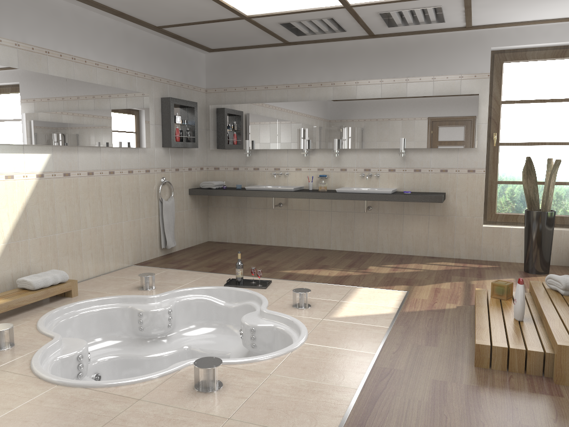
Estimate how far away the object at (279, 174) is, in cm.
646.3
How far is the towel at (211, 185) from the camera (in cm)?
666.5
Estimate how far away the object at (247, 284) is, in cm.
465.8
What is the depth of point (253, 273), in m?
4.66
